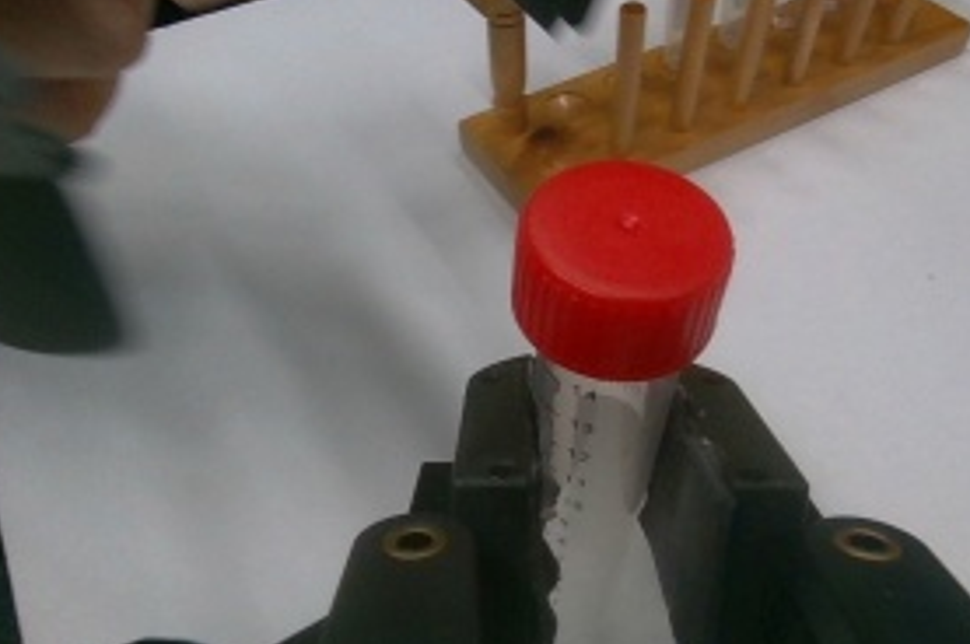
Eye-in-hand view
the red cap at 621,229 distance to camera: 2 in
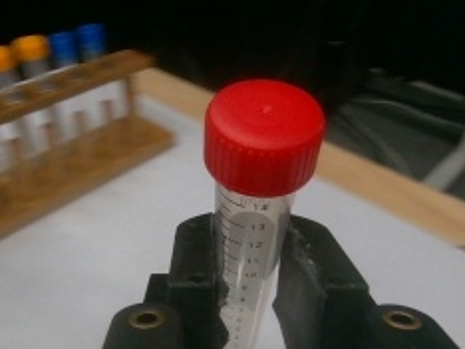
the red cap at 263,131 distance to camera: 2 in
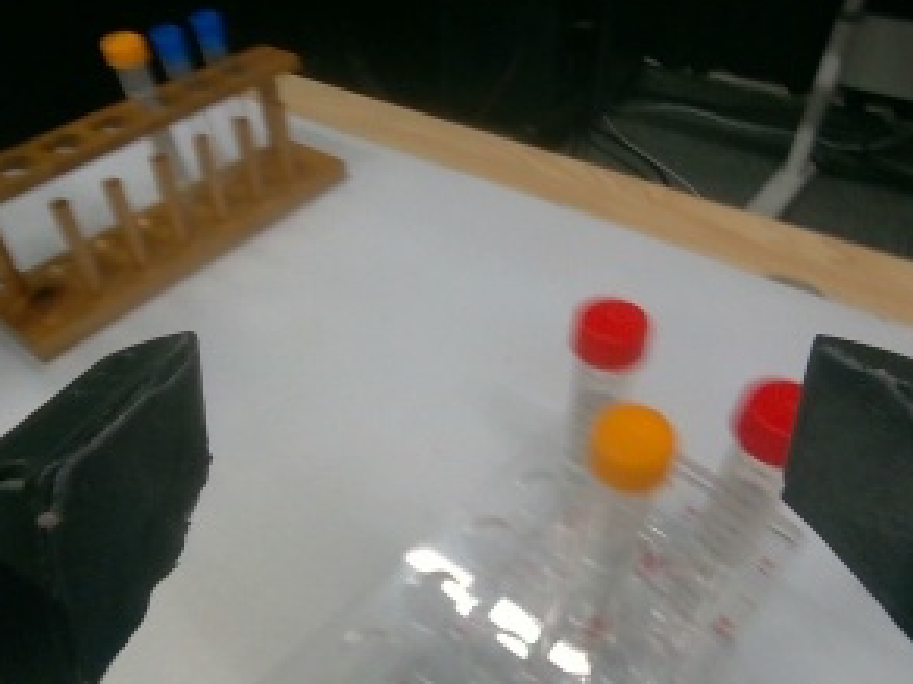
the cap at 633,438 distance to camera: 6 in
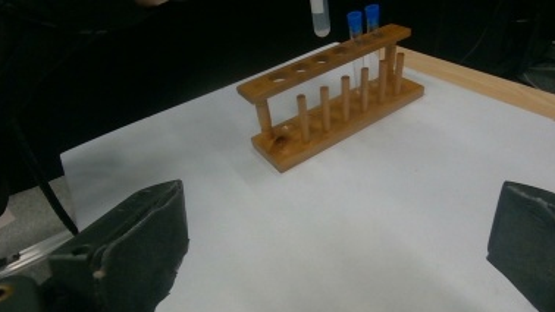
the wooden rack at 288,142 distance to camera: 15 in
